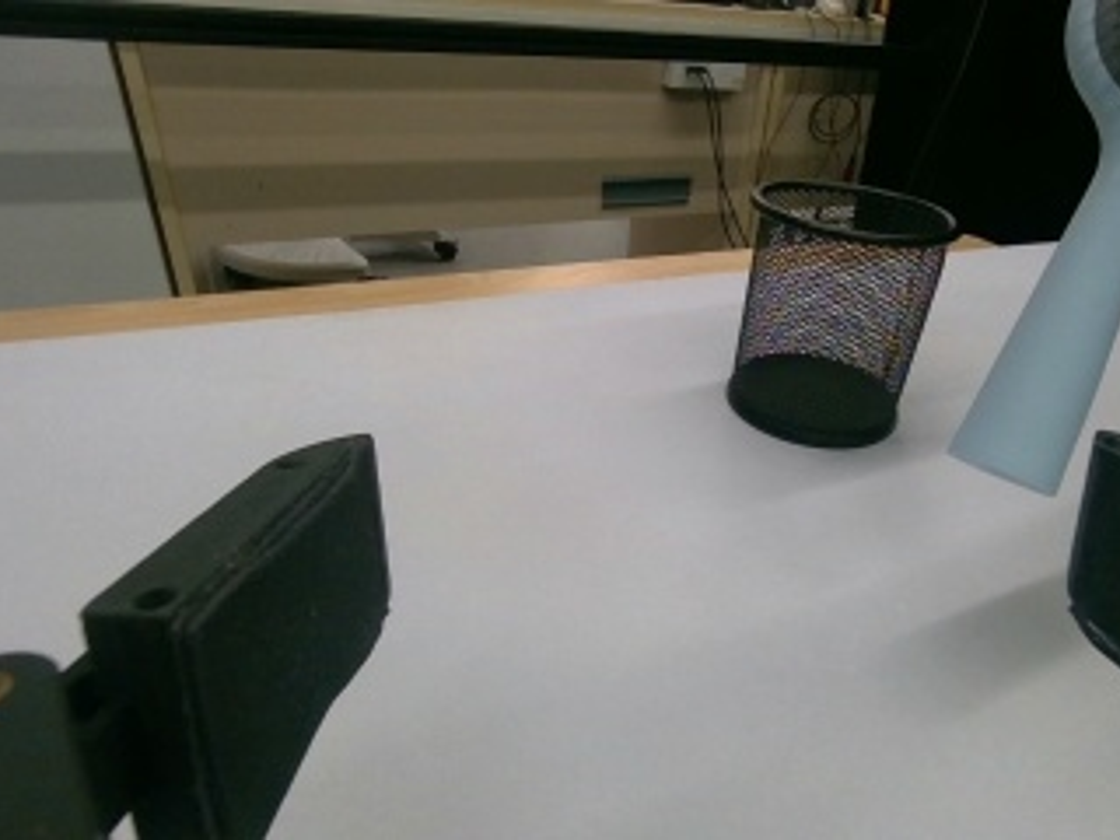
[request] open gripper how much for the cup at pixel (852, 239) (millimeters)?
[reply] ~75 mm
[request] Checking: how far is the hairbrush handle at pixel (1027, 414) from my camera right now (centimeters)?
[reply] ~20.1 cm
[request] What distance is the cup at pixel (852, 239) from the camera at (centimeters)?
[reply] ~29.5 cm
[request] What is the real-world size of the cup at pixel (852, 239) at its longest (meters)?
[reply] ~0.126 m
